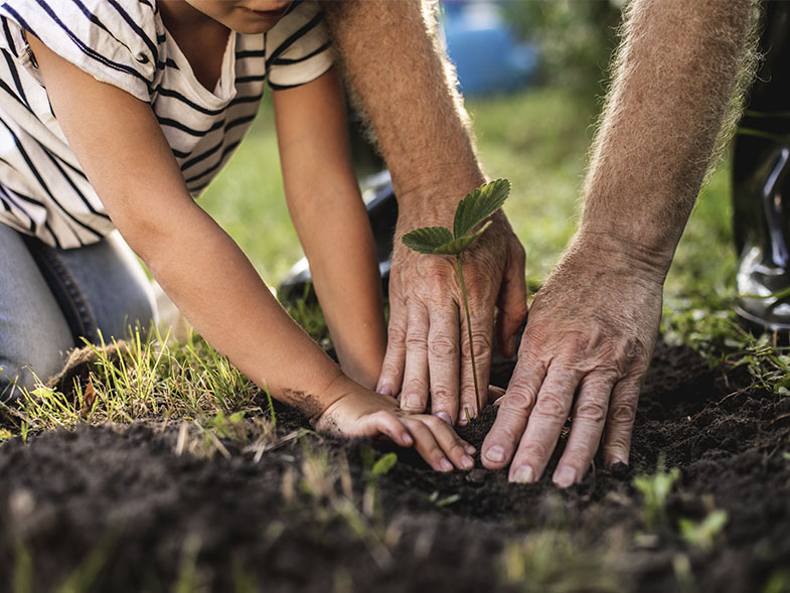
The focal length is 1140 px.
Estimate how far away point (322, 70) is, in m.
0.967
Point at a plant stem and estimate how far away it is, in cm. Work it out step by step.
Location: (469, 328)
Edges: (459, 254), (479, 409)
Span in pixels = sqrt((479 - 459)**2 + (409 - 254)**2) = 156 px
Physical span ~ 11.1 cm
Depth = focal length * physical span / span in pixels = 1140 * 11.1 / 156 = 81.1 cm
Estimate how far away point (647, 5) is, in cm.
85.5
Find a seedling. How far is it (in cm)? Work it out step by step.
Location: (462, 240)
Edges: (468, 413), (472, 191)
Span in pixels = sqrt((472 - 468)**2 + (413 - 191)**2) = 222 px
Physical span ~ 15.3 cm
Depth = focal length * physical span / span in pixels = 1140 * 15.3 / 222 = 78.6 cm
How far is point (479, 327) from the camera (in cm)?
84.7
